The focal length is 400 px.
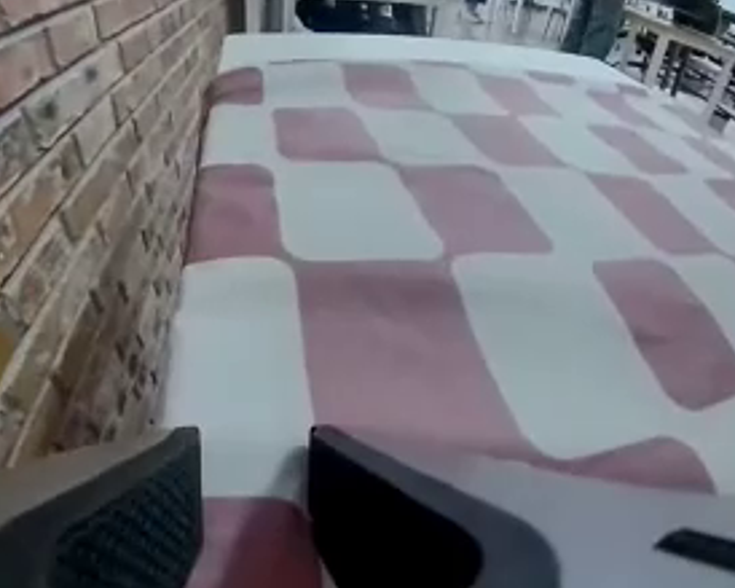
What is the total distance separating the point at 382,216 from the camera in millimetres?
180

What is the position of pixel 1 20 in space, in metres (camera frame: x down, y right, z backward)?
(-0.209, -0.274, -0.184)

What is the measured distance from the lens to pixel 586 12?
7.979ft

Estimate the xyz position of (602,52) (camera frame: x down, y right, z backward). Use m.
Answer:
(-1.622, 1.759, -2.507)

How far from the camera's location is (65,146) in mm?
316

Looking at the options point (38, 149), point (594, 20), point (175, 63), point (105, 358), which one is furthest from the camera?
point (594, 20)

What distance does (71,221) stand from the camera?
0.344 m

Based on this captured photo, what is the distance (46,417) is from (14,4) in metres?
0.387

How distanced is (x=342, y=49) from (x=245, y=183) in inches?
12.86

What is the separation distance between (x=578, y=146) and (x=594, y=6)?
10.319 feet

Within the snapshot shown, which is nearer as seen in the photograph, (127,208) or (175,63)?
(127,208)

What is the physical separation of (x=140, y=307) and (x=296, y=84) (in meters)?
0.478

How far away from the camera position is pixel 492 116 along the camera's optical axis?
272 millimetres

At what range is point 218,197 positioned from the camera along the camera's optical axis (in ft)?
0.553

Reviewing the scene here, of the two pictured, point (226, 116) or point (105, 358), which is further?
point (105, 358)

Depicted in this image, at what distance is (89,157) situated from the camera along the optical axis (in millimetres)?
371

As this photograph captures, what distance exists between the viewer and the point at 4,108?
0.697 feet

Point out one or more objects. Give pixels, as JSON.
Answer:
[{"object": "tablecloth", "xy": [486, 272]}]
